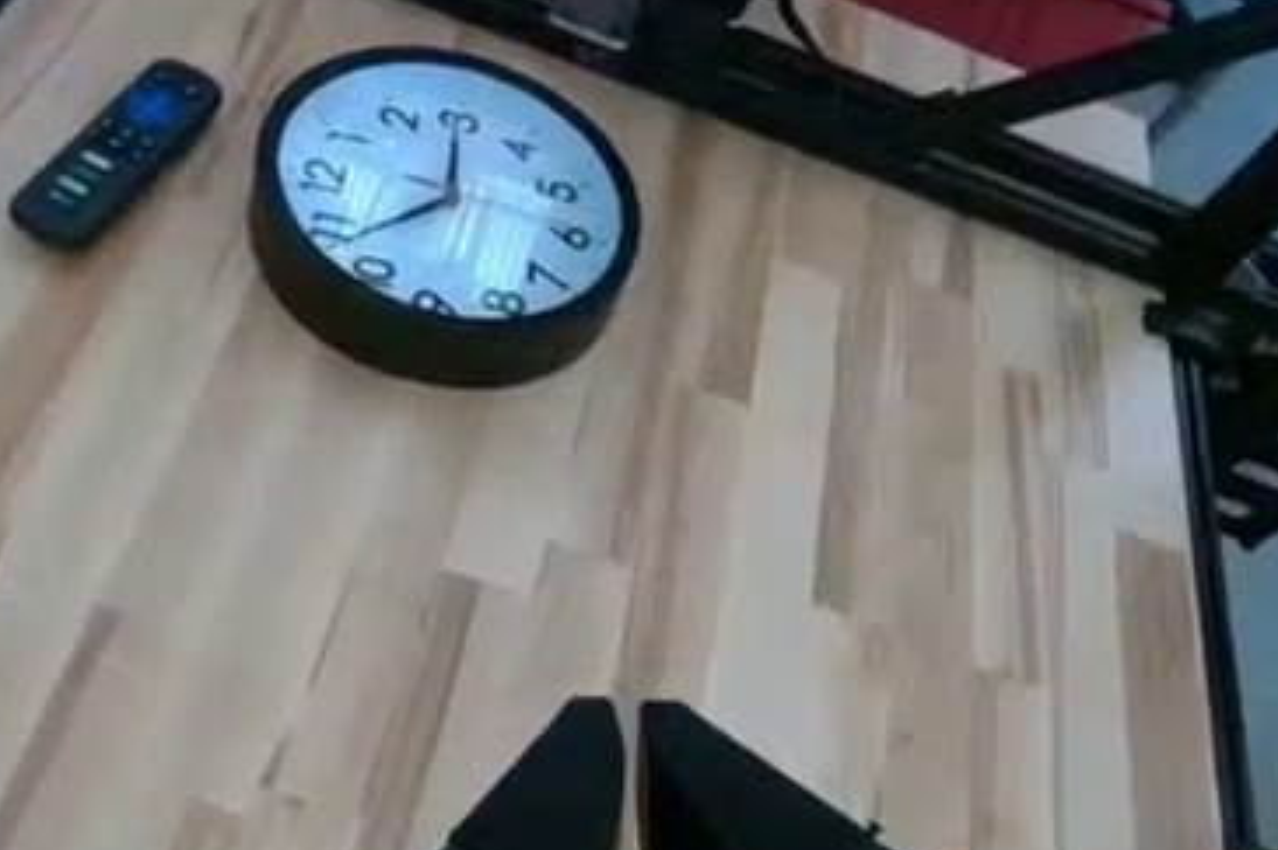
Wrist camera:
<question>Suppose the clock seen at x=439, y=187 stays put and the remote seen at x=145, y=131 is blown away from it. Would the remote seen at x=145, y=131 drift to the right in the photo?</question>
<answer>No.</answer>
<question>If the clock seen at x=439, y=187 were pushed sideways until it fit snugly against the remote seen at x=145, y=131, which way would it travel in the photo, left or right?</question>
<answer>Left.</answer>
